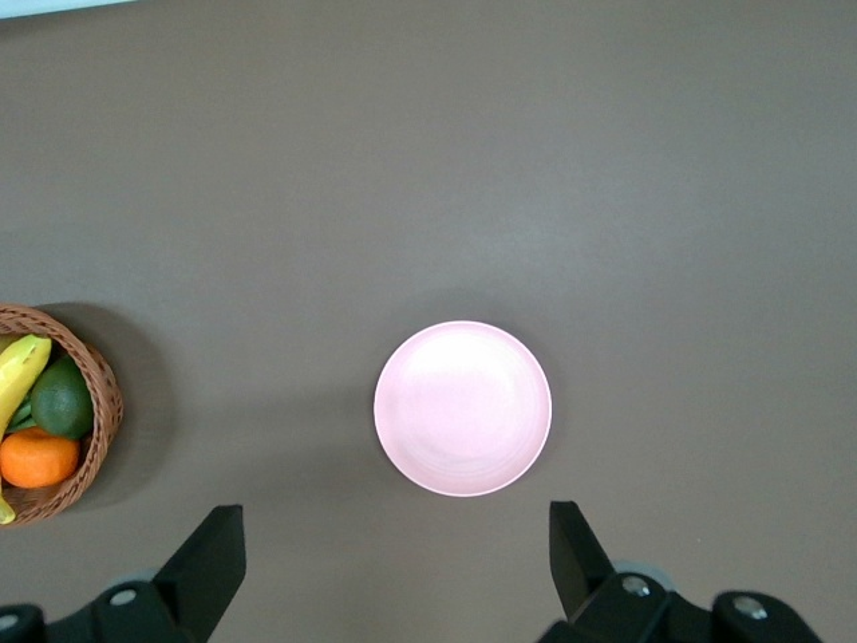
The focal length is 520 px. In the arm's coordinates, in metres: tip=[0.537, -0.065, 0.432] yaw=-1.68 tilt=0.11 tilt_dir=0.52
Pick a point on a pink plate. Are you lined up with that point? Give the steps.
Pink plate: pixel (462, 409)
Where the gripper would land: (442, 364)
Gap right in the image ≈ 0.022 m
Gap up in the image ≈ -0.052 m
Image right, in the arm's axes = (cos(yaw), sin(yaw)) = (cos(-1.68), sin(-1.68)) = (-0.109, -0.994)
Image up, in the arm's axes = (-sin(yaw), cos(yaw)) = (0.994, -0.109)
Move = gap right × image right + gap up × image up = 0.022 × (-0.109, -0.994) + (-0.052) × (0.994, -0.109) = (-0.054, -0.016) m
New position = tip + move = (0.537, -0.065) + (-0.054, -0.016) = (0.483, -0.081) m
Distance to move = √((-0.054)² + (-0.016)²) = 0.056 m
Lined up (within 0.02 m)? 0.056 ≥ 0.02, so no
